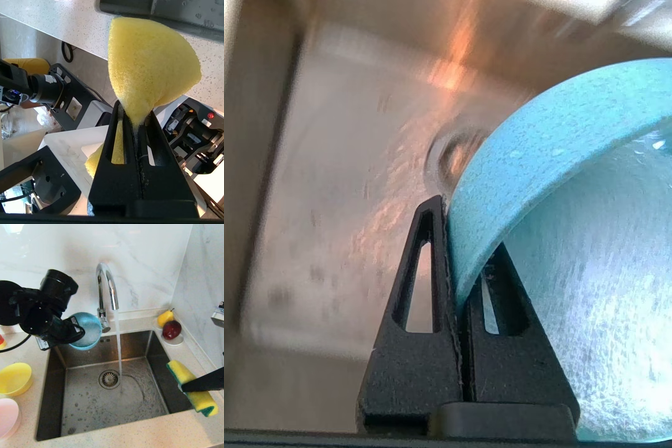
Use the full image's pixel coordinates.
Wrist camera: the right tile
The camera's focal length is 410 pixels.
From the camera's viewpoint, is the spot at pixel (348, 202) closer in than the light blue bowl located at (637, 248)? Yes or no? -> no
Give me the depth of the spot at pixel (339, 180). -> 46.8 cm
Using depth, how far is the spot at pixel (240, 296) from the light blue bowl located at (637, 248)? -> 42.5 cm
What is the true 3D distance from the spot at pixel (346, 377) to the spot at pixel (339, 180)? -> 23.0 cm
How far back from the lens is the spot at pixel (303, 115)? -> 44.5 cm
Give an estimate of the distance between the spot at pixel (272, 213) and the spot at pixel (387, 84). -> 20.0 cm
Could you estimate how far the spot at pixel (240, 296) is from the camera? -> 44.7 cm
